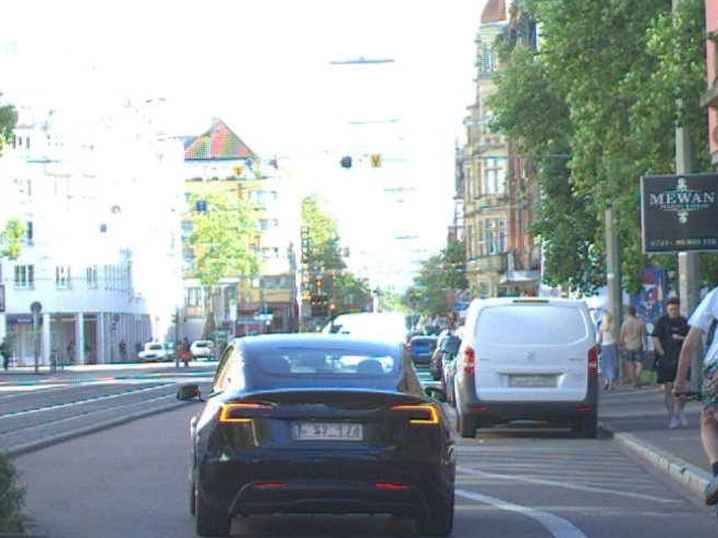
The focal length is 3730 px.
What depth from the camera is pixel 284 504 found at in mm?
25784

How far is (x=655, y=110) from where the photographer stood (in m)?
70.8

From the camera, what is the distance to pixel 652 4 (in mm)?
69090

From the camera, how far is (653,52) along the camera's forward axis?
70208mm

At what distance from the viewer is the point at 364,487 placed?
83.2 ft

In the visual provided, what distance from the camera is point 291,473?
25.4 m

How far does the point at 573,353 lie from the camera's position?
49.6 m
